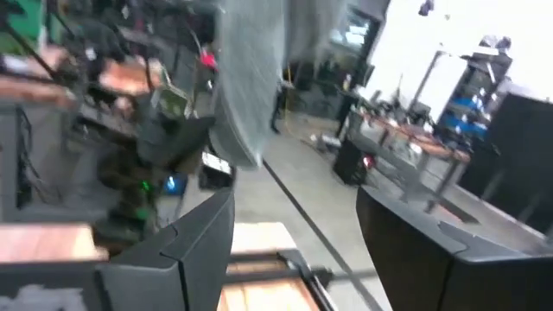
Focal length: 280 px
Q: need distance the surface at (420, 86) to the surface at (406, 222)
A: The surface at (420, 86) and the surface at (406, 222) are 5.04 meters apart.
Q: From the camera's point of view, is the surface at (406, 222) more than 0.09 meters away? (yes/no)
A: No.
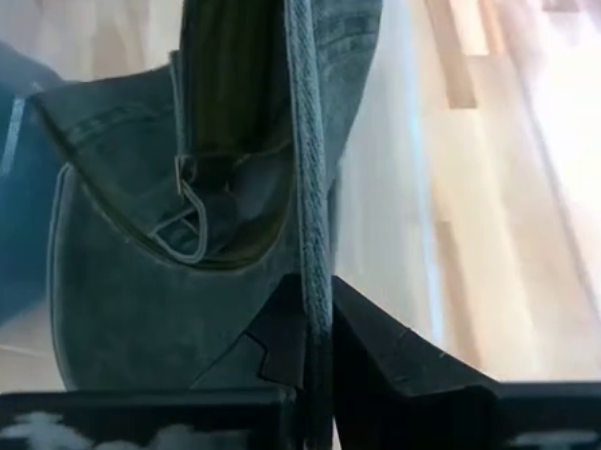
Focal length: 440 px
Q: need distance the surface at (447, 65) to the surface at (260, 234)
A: The surface at (447, 65) and the surface at (260, 234) are 0.31 meters apart.
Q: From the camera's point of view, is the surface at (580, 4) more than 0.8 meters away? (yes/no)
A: No.
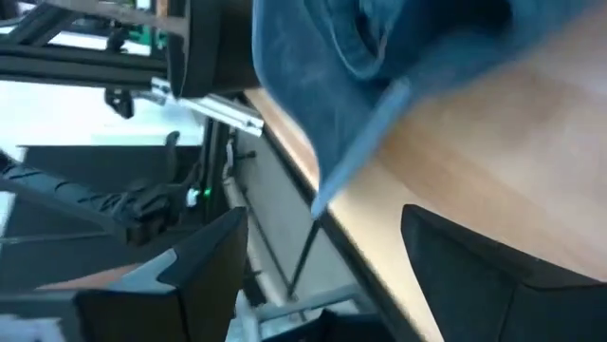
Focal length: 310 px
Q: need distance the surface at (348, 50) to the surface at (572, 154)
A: The surface at (348, 50) and the surface at (572, 154) are 0.12 meters apart.
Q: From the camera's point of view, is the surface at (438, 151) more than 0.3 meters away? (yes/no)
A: No.
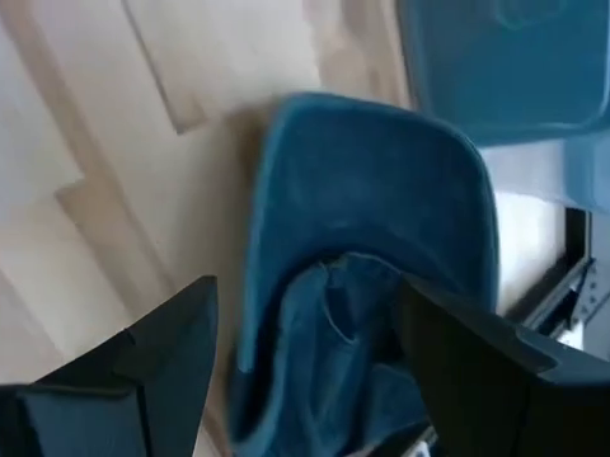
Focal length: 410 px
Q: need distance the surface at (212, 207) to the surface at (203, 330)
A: The surface at (212, 207) and the surface at (203, 330) are 0.13 meters apart.
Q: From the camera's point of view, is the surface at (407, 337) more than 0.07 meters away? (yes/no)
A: Yes.
